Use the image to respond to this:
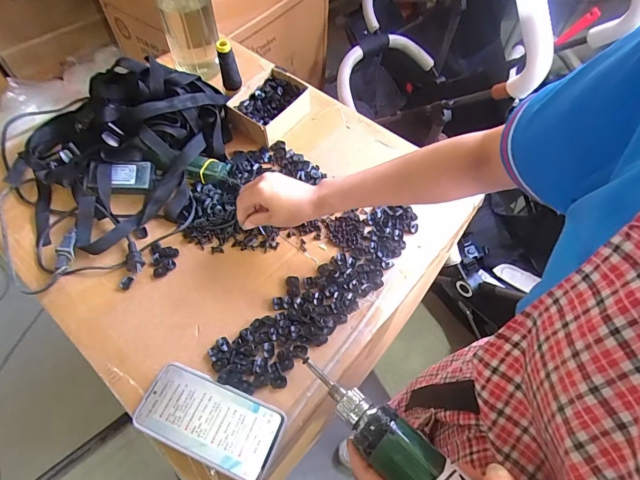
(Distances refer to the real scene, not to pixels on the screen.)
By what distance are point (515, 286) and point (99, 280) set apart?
107.8cm

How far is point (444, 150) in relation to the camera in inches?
16.86

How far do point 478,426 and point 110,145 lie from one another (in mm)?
614

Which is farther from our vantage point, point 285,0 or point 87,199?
point 285,0

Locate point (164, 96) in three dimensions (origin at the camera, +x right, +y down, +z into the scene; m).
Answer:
(-0.246, -0.228, 0.580)

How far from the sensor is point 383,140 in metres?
0.688

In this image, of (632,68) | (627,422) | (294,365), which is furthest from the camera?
(294,365)

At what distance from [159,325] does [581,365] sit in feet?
1.511

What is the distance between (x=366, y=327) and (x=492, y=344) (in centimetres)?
24.8

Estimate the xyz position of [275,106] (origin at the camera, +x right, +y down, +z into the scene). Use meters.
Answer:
(-0.084, -0.249, 0.681)

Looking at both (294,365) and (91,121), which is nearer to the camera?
(294,365)

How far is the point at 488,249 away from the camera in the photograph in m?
1.160

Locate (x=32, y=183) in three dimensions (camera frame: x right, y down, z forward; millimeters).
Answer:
(-459, -89, 581)

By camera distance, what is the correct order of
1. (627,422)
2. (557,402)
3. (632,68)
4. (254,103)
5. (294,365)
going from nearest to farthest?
(627,422)
(557,402)
(632,68)
(294,365)
(254,103)

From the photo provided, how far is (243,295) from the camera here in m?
0.516

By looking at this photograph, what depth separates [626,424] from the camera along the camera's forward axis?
0.170 m

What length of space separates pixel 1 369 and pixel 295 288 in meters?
1.486

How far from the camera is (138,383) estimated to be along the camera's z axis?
1.455 ft

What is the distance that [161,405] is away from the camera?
0.422 meters

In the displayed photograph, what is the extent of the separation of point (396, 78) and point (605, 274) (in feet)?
4.952

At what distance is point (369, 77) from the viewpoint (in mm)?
1411

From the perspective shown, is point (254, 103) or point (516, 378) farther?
point (254, 103)

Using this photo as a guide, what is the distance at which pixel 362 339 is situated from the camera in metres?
0.476
